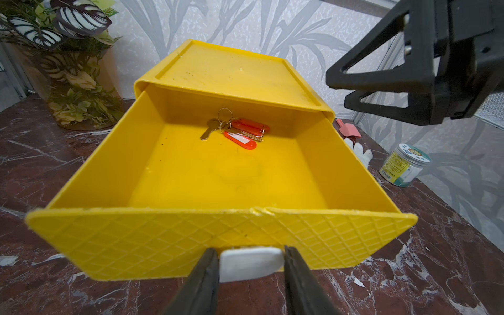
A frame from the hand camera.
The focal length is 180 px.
Teleop check — nudging the hand 400 mm forward, would it still be short of the potted plant at [56, 32]? Answer: No.
What left-right and up-down translation of the end effector aligns it with the potted plant at [56, 32], leaving depth alone? Answer: 314 mm left and 128 mm up.
